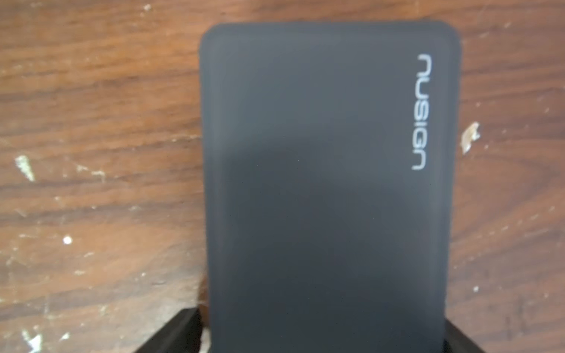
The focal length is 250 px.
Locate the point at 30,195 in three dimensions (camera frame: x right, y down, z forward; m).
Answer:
(-0.094, 0.007, 0.098)

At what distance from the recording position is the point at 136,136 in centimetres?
9.6

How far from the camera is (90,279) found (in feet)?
0.32

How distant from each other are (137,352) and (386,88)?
9.8cm

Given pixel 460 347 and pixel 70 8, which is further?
pixel 70 8

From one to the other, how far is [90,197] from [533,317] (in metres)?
0.17

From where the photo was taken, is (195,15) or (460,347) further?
(195,15)

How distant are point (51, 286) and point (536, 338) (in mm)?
187

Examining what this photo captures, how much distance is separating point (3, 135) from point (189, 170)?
6.9cm

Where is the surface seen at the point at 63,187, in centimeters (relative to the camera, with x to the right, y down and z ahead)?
(-8.1, 0.4, 9.7)

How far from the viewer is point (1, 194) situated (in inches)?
3.89

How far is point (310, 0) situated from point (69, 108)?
0.10 meters

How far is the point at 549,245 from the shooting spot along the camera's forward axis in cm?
8.9

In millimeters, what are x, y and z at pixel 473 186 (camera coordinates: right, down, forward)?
(71, 4, 90)

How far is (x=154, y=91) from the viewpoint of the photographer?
0.10 m

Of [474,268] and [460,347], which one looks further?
[474,268]

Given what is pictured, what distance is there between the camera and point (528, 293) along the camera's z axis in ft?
0.30

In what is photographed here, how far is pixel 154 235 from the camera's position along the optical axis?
0.10 metres

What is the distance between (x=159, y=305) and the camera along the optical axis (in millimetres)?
98

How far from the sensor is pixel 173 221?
9.7cm
